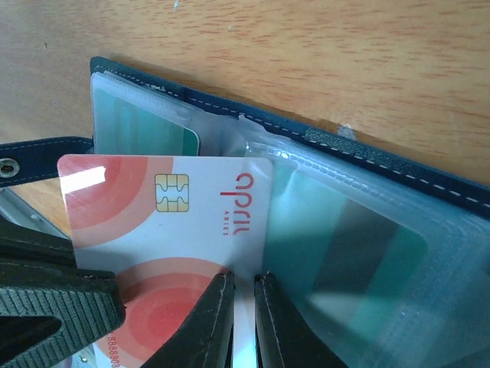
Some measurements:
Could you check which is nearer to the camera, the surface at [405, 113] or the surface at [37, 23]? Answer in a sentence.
The surface at [405, 113] is nearer the lens.

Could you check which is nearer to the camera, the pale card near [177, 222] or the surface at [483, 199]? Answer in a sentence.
The surface at [483, 199] is nearer the lens.

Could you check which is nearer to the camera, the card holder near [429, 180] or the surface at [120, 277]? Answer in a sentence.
The card holder near [429, 180] is nearer the lens.

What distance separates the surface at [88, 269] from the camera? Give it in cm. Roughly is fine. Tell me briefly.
Roughly 8 cm.

